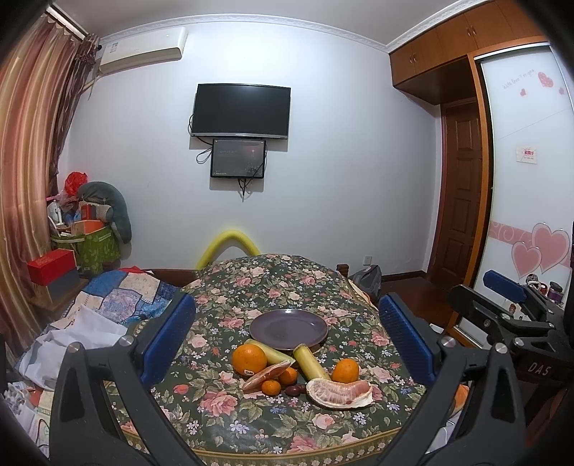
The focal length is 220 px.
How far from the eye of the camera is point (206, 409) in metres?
0.248

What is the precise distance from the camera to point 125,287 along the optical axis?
84.3 cm

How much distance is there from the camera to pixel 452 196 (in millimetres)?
1810

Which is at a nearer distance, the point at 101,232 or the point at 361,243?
the point at 101,232

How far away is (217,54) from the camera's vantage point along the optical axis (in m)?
1.324

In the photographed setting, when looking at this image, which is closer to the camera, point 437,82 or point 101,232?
point 101,232

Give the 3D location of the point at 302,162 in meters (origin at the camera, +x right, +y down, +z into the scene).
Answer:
(0.120, -0.543, 1.693)

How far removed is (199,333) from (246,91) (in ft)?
5.292

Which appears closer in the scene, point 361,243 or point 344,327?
point 344,327

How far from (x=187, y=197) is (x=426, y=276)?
259.8 cm

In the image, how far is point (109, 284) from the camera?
0.794m

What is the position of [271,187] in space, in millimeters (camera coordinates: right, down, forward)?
(-127, -342, 1685)

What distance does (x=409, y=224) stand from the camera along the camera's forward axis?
6.815 ft

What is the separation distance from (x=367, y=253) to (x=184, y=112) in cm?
203.5

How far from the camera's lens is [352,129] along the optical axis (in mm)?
1714

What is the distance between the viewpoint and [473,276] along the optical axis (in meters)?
1.033

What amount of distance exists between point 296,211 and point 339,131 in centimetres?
77.3
